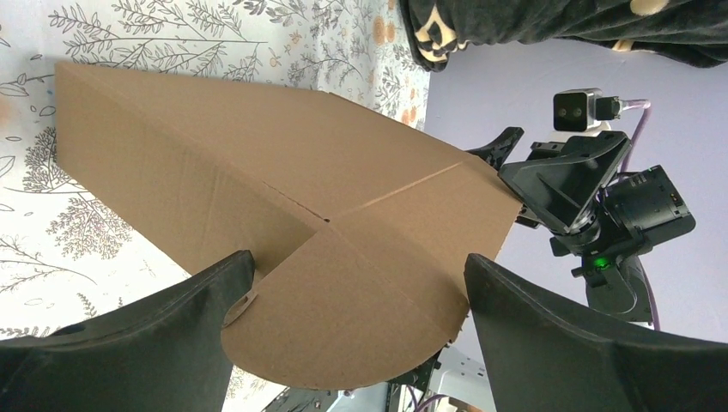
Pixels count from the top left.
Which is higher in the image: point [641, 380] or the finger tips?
the finger tips

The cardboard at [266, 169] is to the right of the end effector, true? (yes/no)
no

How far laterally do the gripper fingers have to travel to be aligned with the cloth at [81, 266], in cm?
18.2 cm to the left

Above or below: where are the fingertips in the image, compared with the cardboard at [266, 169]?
below

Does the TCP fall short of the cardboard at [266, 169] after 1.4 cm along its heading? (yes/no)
yes

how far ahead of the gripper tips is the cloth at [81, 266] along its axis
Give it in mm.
42 mm

